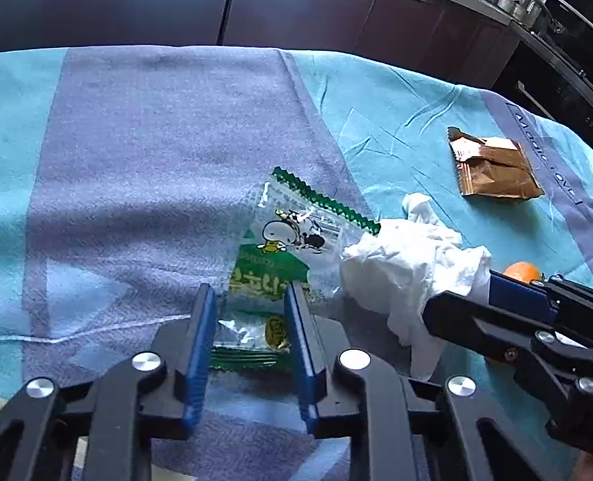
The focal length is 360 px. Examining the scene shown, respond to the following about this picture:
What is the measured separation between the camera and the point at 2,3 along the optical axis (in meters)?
0.208

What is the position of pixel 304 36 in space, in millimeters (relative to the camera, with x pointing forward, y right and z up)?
(553, 23, 356)

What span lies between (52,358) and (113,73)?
174 mm

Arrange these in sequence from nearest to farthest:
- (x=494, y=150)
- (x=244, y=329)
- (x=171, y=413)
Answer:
(x=171, y=413) < (x=244, y=329) < (x=494, y=150)

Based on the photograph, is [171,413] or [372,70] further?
[372,70]

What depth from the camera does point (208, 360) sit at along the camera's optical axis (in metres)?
0.092

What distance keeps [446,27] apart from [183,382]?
43.52 inches

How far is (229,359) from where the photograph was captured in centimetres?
12.1

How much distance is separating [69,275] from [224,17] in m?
0.459

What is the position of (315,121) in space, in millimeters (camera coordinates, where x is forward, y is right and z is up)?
(221, 13, 76)

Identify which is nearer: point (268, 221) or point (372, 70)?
point (268, 221)

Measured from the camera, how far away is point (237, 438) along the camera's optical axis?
10.8 centimetres

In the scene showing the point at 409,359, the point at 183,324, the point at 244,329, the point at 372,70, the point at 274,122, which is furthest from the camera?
the point at 372,70

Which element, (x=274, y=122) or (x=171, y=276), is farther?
(x=274, y=122)

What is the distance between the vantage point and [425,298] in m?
0.134

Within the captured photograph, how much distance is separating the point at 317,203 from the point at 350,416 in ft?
0.279

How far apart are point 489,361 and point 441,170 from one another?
14.2cm

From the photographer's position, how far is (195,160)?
169mm

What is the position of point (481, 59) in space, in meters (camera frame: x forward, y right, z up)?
(1.213, 0.808, 0.720)

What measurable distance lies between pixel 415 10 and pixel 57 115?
32.79 inches

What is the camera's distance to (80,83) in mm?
170

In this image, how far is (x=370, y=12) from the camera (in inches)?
23.82

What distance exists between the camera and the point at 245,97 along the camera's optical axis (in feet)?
0.692
